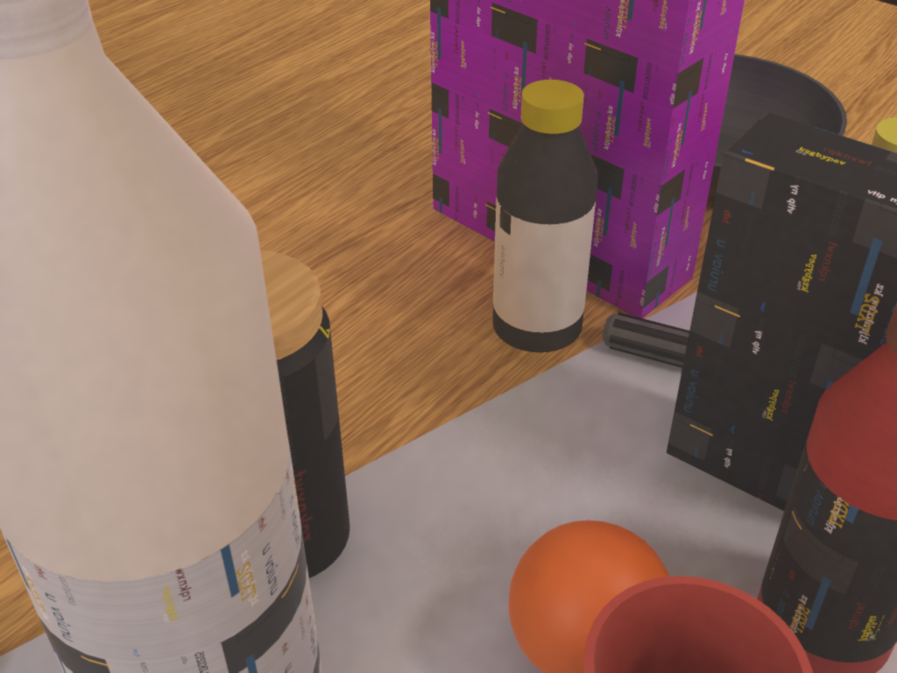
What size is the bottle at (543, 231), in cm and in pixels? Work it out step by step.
Physical span ≈ 15.1 cm
Opposite edges: (535, 352), (554, 80)
Span in the image = √((554 − 535)² + (352 − 80)²) = 273 px
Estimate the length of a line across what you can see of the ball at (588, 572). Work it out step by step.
Physical span ≈ 6.3 cm
Opposite edges: (521, 649), (627, 529)
Span in the image = √((627 − 521)² + (649 − 529)²) = 160 px
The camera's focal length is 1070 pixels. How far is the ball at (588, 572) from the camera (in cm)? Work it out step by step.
Distance = focal length × physical span / span in the image = 1070 × 6.3 / 160 = 42.1 cm
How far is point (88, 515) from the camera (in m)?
0.27
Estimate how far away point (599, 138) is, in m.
0.57
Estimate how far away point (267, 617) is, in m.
0.34
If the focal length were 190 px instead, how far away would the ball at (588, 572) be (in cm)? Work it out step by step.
Distance = focal length × physical span / span in the image = 190 × 6.3 / 160 = 7.5 cm
